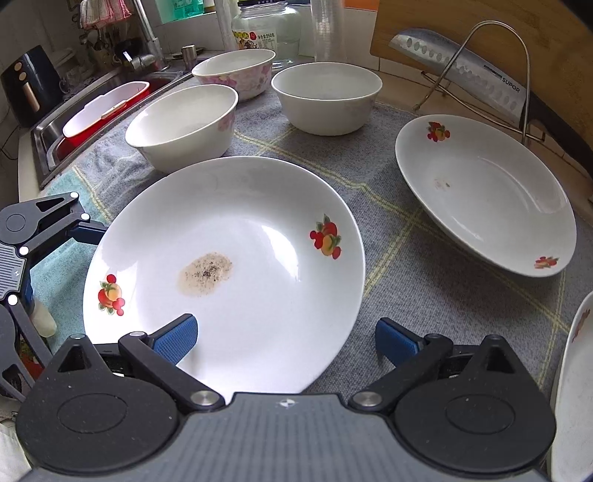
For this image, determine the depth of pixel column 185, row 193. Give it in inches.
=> About 7.8 in.
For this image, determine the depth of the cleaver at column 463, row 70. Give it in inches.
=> About 8.0 in.
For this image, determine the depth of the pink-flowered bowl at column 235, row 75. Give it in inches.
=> About 10.4 in.
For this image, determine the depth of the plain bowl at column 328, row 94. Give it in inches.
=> About 10.7 in.
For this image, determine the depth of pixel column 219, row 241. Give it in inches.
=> About 7.4 in.
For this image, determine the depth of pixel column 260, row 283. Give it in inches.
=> About 6.6 in.
